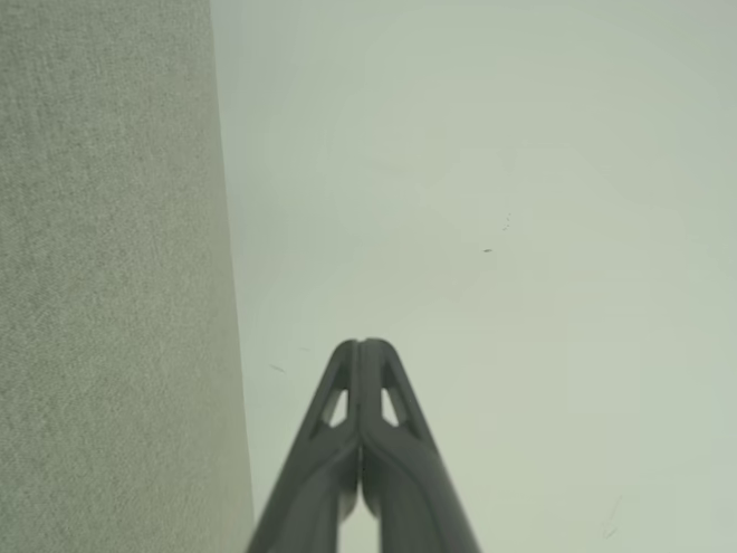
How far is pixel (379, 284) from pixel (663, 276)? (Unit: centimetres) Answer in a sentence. As the crow flies, pixel (379, 284) to pixel (663, 276) is 30.9 cm.
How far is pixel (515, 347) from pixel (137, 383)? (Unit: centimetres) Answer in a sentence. As the crow flies, pixel (515, 347) to pixel (137, 383) is 49.1 cm.
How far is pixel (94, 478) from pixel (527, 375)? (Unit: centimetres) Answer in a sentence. As the crow flies, pixel (94, 478) to pixel (527, 375) is 54.4 cm.
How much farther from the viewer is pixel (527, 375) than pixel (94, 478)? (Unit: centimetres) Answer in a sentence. Compared with pixel (94, 478), pixel (527, 375) is farther from the lens by 45.2 cm.
